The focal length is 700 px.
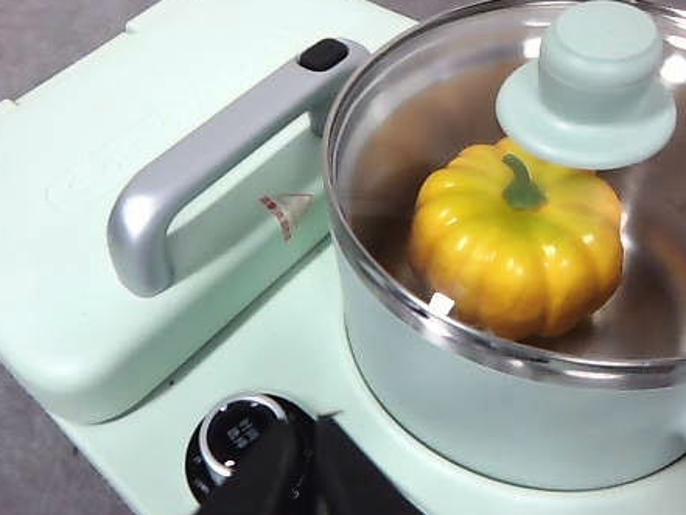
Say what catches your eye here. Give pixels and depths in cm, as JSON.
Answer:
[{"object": "lid", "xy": [585, 80], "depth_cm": 19.2}, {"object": "steamer", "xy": [492, 400], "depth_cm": 20.9}, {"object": "pumpkin", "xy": [515, 252], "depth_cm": 25.5}]

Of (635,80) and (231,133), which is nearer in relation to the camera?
(635,80)

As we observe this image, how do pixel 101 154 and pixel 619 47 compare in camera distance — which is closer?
pixel 619 47

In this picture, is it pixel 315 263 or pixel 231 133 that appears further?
pixel 315 263

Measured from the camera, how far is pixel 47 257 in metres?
0.288

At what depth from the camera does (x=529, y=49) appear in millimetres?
278

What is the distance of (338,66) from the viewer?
0.291 meters

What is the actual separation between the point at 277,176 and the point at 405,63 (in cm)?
7.5

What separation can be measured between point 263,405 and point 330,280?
0.076 meters

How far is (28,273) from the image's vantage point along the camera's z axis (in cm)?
28.3

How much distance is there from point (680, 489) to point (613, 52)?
0.153 meters

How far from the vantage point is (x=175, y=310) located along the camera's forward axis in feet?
0.895

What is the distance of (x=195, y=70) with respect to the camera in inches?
14.17

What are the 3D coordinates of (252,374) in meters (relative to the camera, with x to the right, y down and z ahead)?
(-0.037, 0.048, 0.287)

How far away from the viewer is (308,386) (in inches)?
11.09

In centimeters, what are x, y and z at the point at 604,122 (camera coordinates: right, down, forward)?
(7.2, -3.8, 20.1)

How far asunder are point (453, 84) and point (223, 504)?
22.3 centimetres

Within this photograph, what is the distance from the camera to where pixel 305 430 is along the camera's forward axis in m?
0.268
